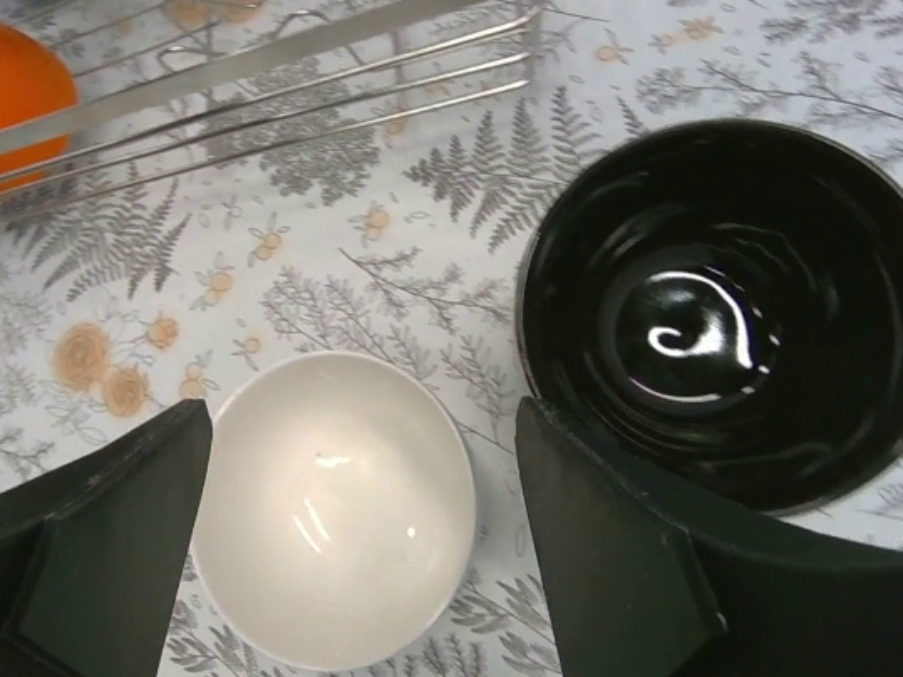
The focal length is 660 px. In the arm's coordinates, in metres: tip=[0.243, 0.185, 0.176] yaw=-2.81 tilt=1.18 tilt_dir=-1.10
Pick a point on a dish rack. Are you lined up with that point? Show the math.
Dish rack: pixel (220, 41)
Going straight down, the gripper lands at: (456, 457)
Error right in the image: about -0.147 m
Error up in the image: about 0.262 m
Image right, in the arm's axes = (cos(yaw), sin(yaw)) = (cos(-2.81), sin(-2.81)) = (-0.946, -0.326)
Image up, in the arm's axes = (-sin(yaw), cos(yaw)) = (0.326, -0.946)
Move = error right * image right + error up * image up = -0.147 * (-0.946, -0.326) + 0.262 * (0.326, -0.946) = (0.224, -0.200) m
Goal = tip + move = (0.243, 0.185) + (0.224, -0.200) = (0.467, -0.015) m
Length of the move = sqrt(0.224^2 + (-0.200)^2) = 0.300 m
Lined up (within 0.02 m)? 0.300 >= 0.02, so no
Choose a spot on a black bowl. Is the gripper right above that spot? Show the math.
Black bowl: pixel (711, 284)
Going straight down, the gripper lands at: (456, 457)
Error right in the image: about 0.092 m
Error up in the image: about 0.053 m
Image right, in the arm's axes = (cos(yaw), sin(yaw)) = (cos(-2.81), sin(-2.81)) = (-0.946, -0.326)
Image up, in the arm's axes = (-sin(yaw), cos(yaw)) = (0.326, -0.946)
Move = error right * image right + error up * image up = 0.092 * (-0.946, -0.326) + 0.053 * (0.326, -0.946) = (-0.070, -0.080) m
Goal = tip + move = (0.243, 0.185) + (-0.070, -0.080) = (0.173, 0.105) m
Length of the move = sqrt((-0.070)^2 + (-0.080)^2) = 0.106 m
Lined up (within 0.02 m)? 0.106 >= 0.02, so no
